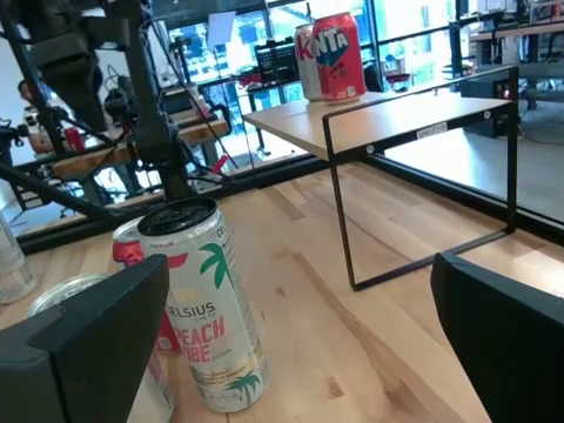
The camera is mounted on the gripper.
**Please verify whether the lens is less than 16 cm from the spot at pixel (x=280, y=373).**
no

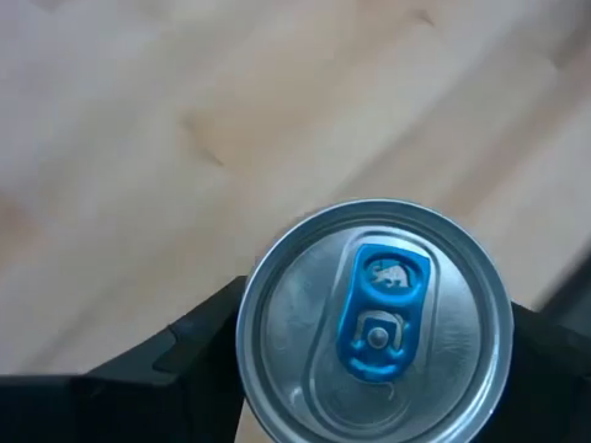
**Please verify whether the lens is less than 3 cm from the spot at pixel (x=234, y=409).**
no

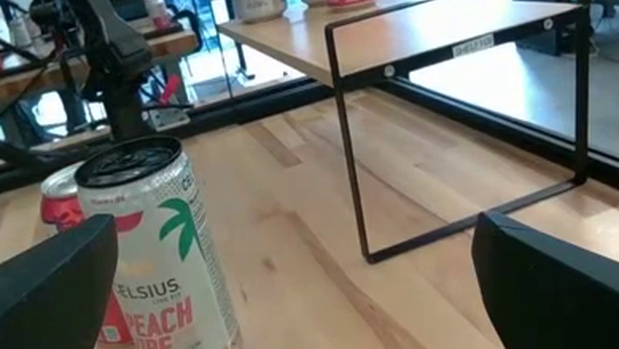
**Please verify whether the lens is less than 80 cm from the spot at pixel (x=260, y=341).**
yes

